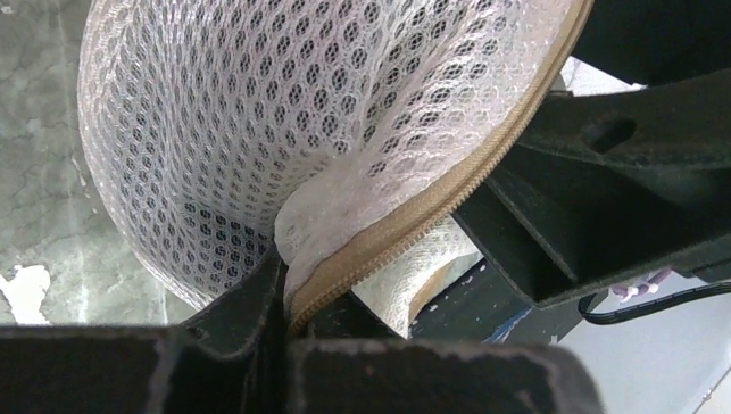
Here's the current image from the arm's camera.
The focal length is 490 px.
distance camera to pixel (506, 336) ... 13 inches
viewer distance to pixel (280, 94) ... 4 inches
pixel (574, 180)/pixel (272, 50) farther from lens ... Pixel (574, 180)
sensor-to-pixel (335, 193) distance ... 4 inches
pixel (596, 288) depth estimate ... 5 inches
